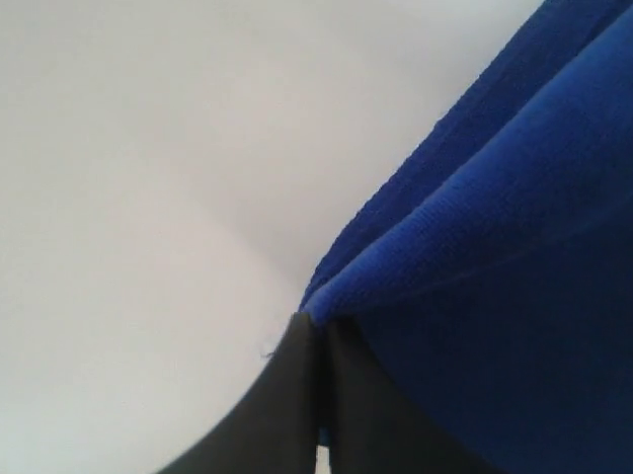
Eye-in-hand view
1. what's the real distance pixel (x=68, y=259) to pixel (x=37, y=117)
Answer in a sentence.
The distance of pixel (x=68, y=259) from pixel (x=37, y=117) is about 9.4 cm.
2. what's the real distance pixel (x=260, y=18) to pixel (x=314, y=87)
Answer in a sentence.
The distance of pixel (x=260, y=18) from pixel (x=314, y=87) is about 5.5 cm.
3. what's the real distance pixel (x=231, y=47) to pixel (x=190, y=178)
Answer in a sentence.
The distance of pixel (x=231, y=47) from pixel (x=190, y=178) is about 7.4 cm.
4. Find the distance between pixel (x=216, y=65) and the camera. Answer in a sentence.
Pixel (x=216, y=65) lies at roughly 25.9 cm from the camera.
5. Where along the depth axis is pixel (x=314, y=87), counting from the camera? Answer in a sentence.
The range from the camera to pixel (x=314, y=87) is 23.6 cm.
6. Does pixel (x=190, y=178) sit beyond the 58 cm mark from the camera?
no
